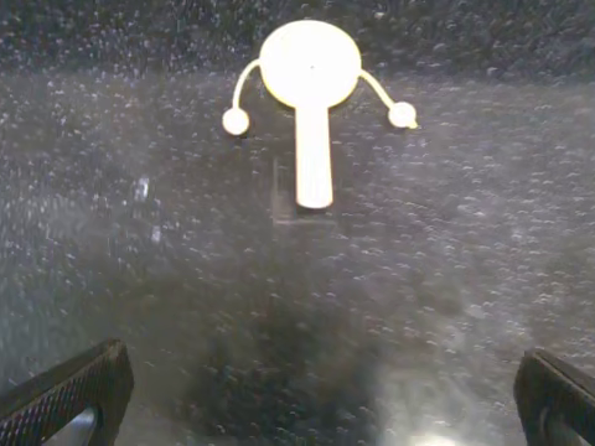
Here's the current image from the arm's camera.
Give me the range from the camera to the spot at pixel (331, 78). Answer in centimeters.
The spot at pixel (331, 78) sits about 19.8 cm away.
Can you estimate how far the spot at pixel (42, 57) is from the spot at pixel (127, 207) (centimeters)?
About 9.7 cm, straight-line.
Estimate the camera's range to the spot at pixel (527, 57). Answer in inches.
Roughly 8.6 in from the viewpoint.
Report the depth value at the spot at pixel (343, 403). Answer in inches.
Approximately 6.7 in.
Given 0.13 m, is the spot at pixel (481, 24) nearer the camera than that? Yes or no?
no
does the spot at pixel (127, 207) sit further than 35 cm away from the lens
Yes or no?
no
